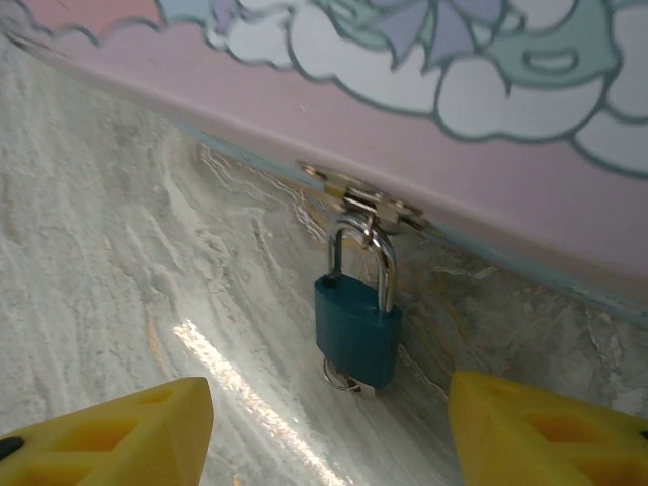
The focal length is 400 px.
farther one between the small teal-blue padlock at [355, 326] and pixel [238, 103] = small teal-blue padlock at [355, 326]
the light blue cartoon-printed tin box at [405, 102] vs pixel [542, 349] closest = light blue cartoon-printed tin box at [405, 102]
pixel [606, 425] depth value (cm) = 6.5
